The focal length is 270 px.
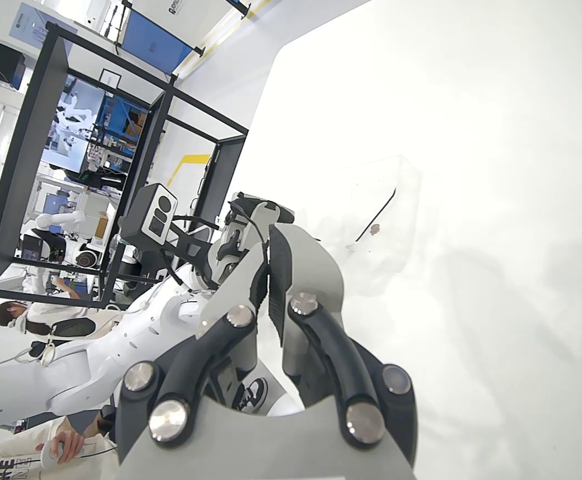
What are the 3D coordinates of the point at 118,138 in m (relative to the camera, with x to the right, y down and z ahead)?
(-2.415, -1.386, 3.432)

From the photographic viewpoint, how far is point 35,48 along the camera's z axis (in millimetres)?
2732

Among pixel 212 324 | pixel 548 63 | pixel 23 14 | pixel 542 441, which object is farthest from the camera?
pixel 23 14

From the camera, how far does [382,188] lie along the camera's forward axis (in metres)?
0.322

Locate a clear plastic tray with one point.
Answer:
[412, 203]

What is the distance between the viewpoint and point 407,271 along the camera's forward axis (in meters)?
0.280

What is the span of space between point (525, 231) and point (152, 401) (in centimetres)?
27.3

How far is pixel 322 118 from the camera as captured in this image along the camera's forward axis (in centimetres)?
43.5

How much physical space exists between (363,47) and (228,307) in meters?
0.474

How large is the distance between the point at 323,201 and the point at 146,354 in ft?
1.104

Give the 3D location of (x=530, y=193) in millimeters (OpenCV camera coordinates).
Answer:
(198, -37, 217)

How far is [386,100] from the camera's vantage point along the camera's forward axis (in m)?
0.348

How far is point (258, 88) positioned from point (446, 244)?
2139mm

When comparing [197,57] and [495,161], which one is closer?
[495,161]

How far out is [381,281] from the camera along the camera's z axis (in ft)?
0.981

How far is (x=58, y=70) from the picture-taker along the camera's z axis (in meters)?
0.720

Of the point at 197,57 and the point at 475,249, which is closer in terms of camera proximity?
the point at 475,249

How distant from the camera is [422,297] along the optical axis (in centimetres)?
26.4
